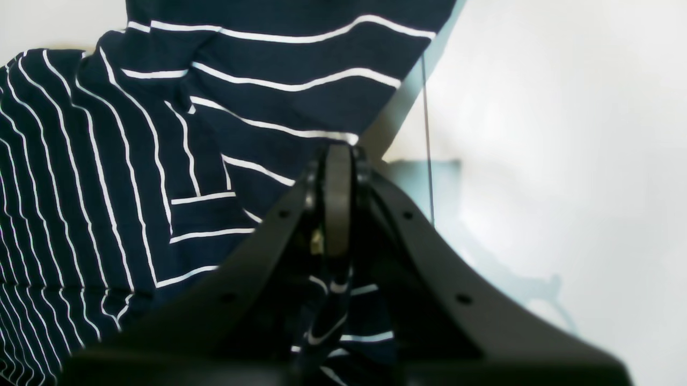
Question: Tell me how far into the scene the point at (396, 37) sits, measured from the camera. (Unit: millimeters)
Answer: approx. 127 mm

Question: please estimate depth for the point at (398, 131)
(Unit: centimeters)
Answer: approx. 16.3 cm

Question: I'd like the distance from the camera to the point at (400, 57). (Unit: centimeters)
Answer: approx. 12.7 cm

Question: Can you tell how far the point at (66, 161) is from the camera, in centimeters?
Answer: approx. 22.7 cm

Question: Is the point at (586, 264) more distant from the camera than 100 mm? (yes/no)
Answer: yes

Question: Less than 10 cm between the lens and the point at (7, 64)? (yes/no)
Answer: no

